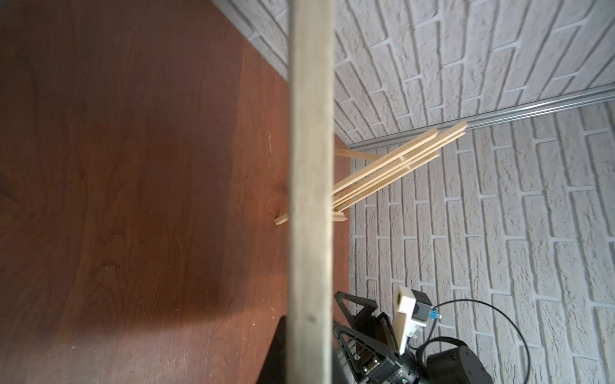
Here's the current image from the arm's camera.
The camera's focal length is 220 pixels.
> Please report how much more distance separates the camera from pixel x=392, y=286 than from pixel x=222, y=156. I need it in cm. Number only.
39.6
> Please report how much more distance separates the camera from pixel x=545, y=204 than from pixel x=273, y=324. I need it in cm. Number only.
13.0
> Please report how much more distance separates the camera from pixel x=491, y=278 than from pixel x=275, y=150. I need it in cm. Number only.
12.5
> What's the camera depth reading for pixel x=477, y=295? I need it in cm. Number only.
65.0
